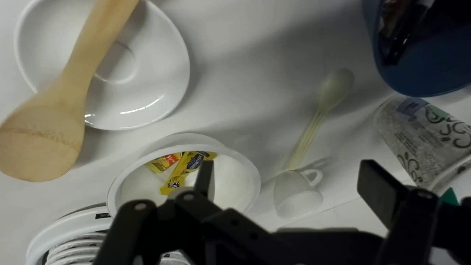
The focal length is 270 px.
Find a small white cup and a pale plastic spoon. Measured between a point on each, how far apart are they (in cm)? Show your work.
Small white cup: pixel (298, 199), depth ≈ 34.6 cm
Pale plastic spoon: pixel (334, 88), depth ≈ 29.8 cm
Offset in the image plane ≈ 13.7 cm
Depth offset = 34.6 - 29.8 = 4.8 cm
Distance = √(offset in the image plane² + depth offset²) = √(13.7² + 4.8²) = 14.5 cm
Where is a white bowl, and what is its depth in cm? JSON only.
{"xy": [136, 185], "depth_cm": 30.8}
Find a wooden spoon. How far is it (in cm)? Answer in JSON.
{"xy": [43, 128], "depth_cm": 22.1}
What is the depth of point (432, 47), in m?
0.260
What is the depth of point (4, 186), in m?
0.282
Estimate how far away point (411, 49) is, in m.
0.260
